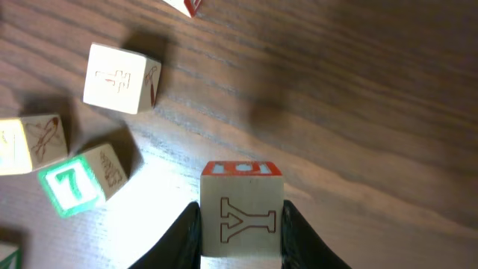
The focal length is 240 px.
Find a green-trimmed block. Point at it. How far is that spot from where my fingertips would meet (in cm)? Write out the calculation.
Where the fingertips would meet: at (236, 222), depth ≈ 9.5 cm
Green-trimmed block: at (82, 181), depth ≈ 13.4 cm
Forward = object depth − fingertip depth = 13.4 − 9.5 = 3.9 cm
Right of the fingertips ≈ -8.6 cm
Down from the fingertips ≈ -0.8 cm
Distance = √(forward² + right² + down²) = √(3.9² + (-8.6)² + (-0.8)²) = 9.5 cm
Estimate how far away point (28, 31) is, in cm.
14.8
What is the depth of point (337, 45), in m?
0.152
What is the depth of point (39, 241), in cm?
17.3
